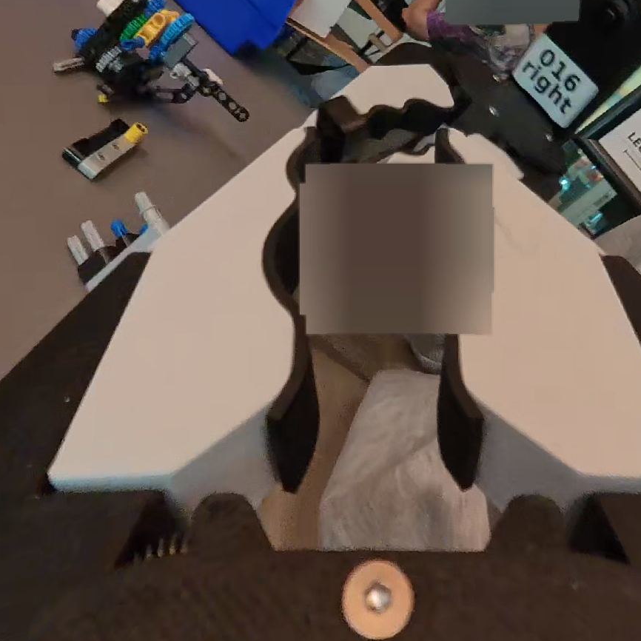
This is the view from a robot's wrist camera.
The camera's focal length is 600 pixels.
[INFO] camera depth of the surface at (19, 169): 9.5 inches
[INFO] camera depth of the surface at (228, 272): 3.7 inches
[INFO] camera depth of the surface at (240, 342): 3.3 inches
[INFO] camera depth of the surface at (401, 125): 8.8 inches
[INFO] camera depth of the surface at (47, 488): 2.8 inches
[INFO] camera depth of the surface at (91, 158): 10.4 inches
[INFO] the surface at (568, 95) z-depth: 10.1 inches
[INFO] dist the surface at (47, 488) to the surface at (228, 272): 1.4 inches
